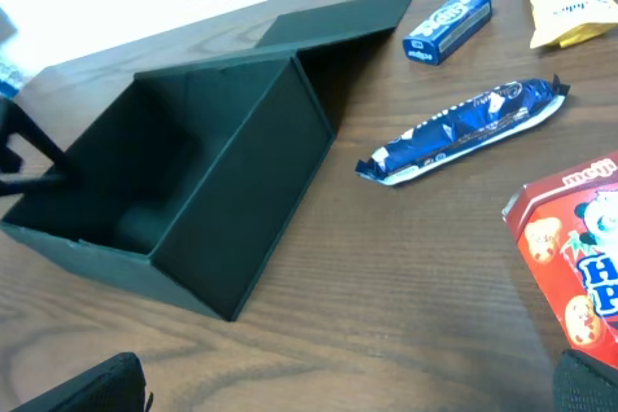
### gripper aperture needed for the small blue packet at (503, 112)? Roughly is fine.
3 cm, roughly.

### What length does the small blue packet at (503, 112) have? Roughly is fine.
It's about 15 cm long.

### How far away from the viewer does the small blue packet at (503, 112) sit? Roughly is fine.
28 cm.

